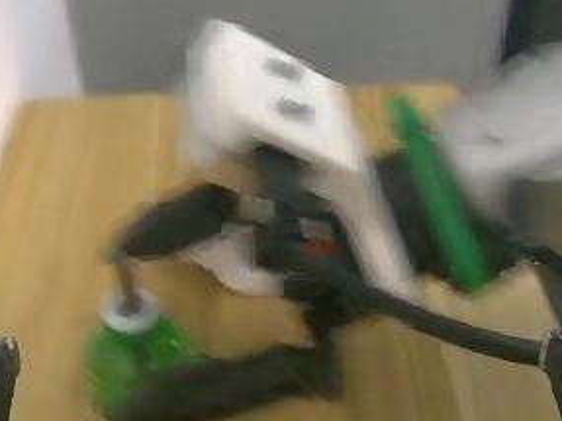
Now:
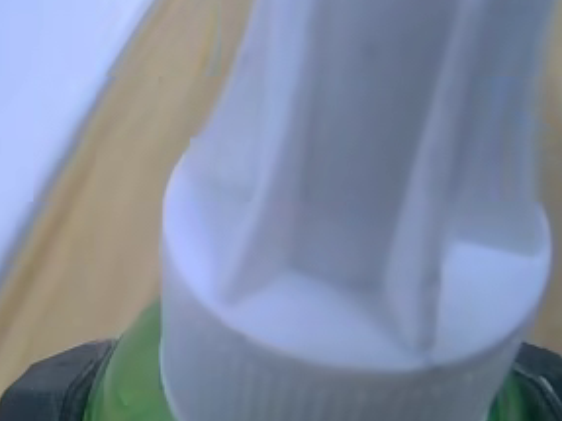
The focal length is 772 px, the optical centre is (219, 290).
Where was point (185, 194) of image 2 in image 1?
moved
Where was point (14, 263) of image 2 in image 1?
out of view
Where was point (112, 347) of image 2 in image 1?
moved
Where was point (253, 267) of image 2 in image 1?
moved
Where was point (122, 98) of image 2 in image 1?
out of view
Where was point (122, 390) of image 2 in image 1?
moved
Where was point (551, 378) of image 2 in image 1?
on the gripper
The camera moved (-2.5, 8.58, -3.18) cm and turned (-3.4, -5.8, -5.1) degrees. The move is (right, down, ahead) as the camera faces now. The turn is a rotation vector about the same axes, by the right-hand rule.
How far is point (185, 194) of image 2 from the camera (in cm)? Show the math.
Same point in image 1: it moved, so can't triangulate
Depth by eye: about 5.9 cm
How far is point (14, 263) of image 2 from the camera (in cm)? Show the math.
Same point in image 1: out of view, so can't triangulate
Depth by eye: about 35.0 cm
